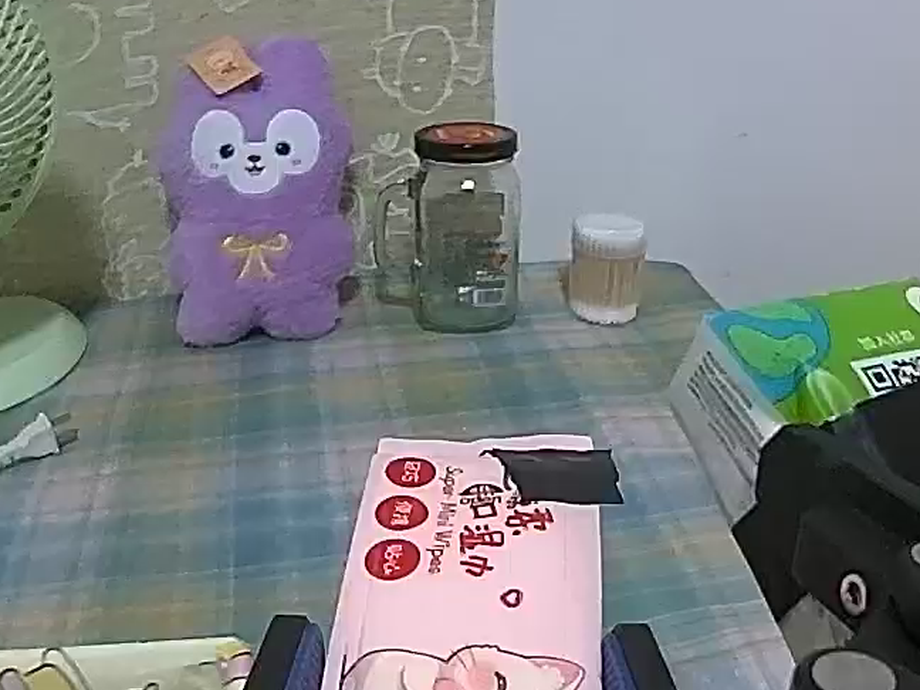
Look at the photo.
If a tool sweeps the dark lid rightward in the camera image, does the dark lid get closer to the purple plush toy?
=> No.
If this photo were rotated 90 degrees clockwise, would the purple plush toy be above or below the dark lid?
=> Above.
